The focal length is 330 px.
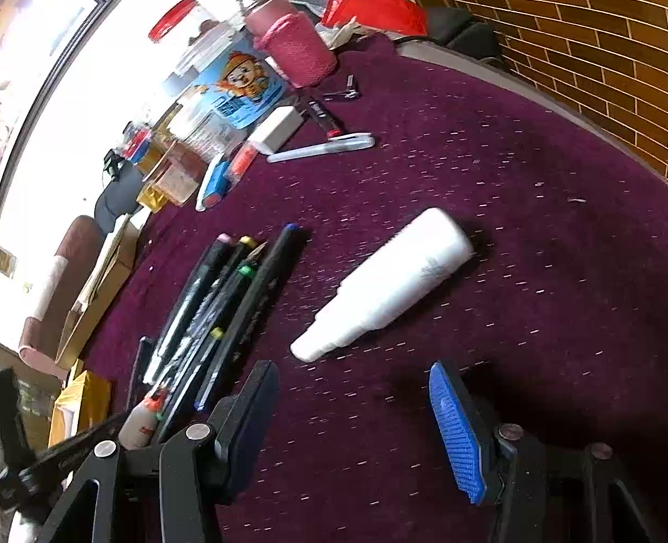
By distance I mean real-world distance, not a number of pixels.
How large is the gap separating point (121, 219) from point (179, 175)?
0.20 metres

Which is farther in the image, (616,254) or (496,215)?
(496,215)

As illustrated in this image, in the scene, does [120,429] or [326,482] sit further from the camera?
[120,429]

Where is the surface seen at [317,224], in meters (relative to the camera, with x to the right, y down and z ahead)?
(-0.012, -0.033, 0.235)

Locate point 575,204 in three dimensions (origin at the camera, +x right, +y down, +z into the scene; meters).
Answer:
(0.105, -0.030, 0.114)

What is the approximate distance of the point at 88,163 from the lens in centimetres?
145.8

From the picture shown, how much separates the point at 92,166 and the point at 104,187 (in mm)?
176

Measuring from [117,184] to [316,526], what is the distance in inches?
72.19

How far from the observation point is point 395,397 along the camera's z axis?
0.449ft

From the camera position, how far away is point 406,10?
0.78 m

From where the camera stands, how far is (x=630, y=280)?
0.293ft

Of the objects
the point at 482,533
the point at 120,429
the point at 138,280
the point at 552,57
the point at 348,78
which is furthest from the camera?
the point at 552,57

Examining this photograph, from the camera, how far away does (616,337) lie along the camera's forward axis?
3.52 inches

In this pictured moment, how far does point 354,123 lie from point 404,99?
0.188 feet

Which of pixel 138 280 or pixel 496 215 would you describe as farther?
pixel 138 280

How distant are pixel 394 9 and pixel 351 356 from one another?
3.496 feet

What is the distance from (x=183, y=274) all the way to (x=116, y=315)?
0.751ft

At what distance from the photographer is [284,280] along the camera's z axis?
22.6 cm

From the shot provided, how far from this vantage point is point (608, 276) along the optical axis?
0.321 feet

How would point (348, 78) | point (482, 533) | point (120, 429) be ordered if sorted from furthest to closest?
point (348, 78) > point (120, 429) > point (482, 533)

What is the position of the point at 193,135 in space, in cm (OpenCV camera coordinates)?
(-20.6, -19.9, 42.1)

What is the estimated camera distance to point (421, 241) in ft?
0.44

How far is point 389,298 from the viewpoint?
0.14m
